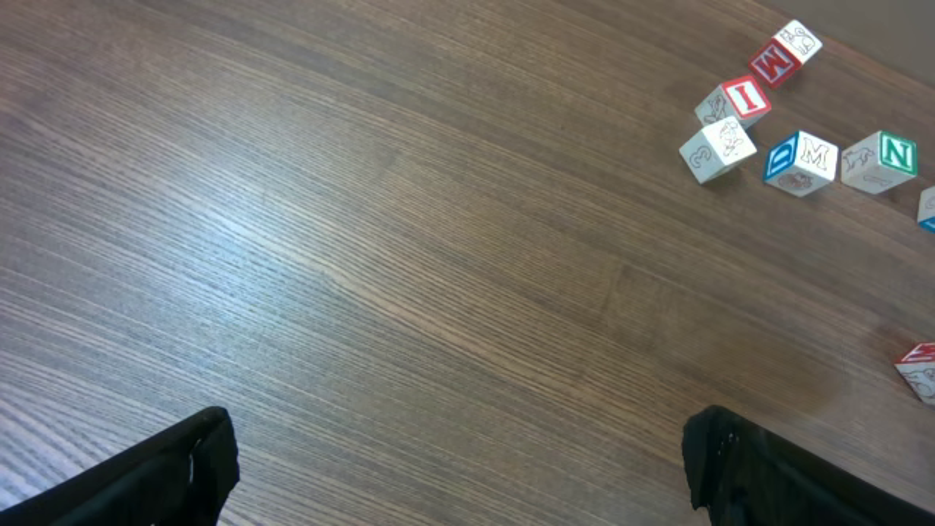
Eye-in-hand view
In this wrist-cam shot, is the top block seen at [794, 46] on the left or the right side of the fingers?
It's right for the top block seen at [794, 46].
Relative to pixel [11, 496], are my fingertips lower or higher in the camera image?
In the camera image, the fingertips appear higher than pixel [11, 496].
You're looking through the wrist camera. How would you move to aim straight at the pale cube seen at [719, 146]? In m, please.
It needs 0.168 m right and 0.004 m up.
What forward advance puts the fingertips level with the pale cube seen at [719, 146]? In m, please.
Around 0.247 m forward.
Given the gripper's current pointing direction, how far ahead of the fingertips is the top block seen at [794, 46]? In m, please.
Roughly 0.319 m.
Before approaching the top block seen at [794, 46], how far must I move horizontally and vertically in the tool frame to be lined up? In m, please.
You'd move 0.245 m right and 0.064 m up.
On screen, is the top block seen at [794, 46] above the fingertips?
Yes.
